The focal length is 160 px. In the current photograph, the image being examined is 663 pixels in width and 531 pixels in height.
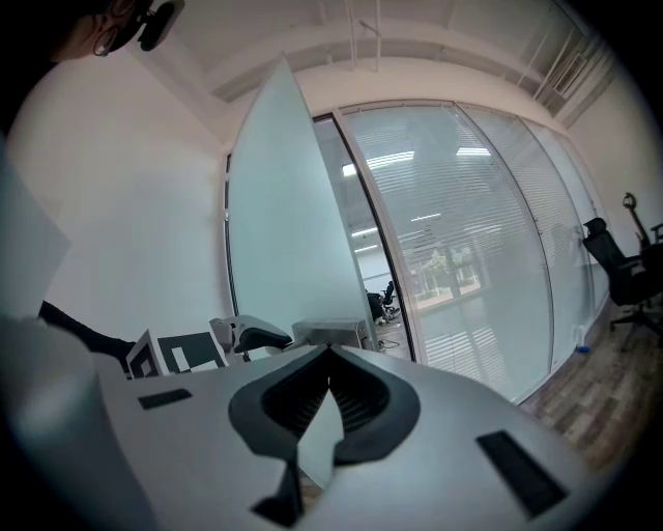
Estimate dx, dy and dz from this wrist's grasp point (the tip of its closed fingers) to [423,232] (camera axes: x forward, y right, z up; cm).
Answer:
(59.9, 46.7, 21.8)

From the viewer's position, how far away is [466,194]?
68.7cm

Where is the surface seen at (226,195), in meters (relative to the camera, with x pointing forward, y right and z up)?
(0.961, -0.756, 0.512)

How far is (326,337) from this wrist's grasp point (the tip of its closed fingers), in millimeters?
153

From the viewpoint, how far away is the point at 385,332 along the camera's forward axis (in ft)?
10.029

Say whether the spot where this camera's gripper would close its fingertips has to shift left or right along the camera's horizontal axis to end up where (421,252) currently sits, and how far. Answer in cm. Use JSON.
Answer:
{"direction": "right", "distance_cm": 44.5}

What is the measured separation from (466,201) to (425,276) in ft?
1.700

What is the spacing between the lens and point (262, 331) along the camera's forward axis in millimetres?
223

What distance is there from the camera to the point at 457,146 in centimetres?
72.2

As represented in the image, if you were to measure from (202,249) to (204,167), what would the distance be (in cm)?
60.0

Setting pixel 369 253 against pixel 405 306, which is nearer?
pixel 405 306

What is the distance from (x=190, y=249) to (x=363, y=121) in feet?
4.359

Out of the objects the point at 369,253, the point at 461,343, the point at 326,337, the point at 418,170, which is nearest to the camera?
the point at 326,337

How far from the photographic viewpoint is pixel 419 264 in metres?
0.692

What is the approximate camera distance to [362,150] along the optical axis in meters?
0.808

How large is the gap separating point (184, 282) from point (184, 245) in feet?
0.632

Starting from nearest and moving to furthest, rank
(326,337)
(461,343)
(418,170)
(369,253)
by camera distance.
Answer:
1. (326,337)
2. (461,343)
3. (418,170)
4. (369,253)

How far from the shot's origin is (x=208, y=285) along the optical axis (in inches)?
28.91

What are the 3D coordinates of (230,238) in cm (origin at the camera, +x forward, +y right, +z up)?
(90.7, -64.7, 18.1)

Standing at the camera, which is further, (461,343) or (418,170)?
(418,170)

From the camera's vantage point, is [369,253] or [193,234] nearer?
[193,234]

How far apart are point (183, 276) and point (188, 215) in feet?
1.129

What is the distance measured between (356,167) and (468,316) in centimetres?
100.1

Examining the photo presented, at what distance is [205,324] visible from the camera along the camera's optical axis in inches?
25.46

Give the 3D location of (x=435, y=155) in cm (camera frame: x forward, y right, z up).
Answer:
(74.0, 64.6, 68.3)

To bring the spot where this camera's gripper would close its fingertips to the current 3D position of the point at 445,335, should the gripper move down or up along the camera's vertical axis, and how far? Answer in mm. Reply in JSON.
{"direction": "down", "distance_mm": 286}

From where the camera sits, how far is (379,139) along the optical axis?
31.68 inches
